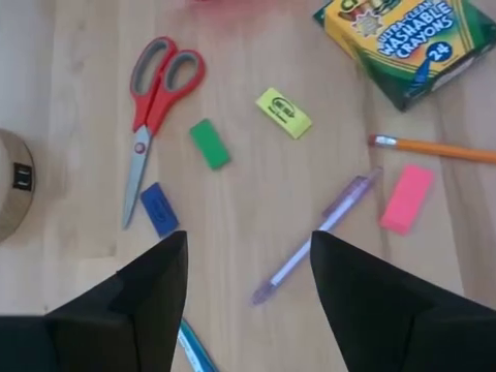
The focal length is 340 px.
**Question:** Suppose someone at the camera is told the blue eraser at [152, 196] is rightward of the pink eraser at [414, 184]. Were they told the truth?
**Answer:** No.

**Question:** Were the pink eraser at [414, 184] swapped with the blue eraser at [152, 196], would the pink eraser at [414, 184] move toward the left side of the frame?
**Answer:** Yes.

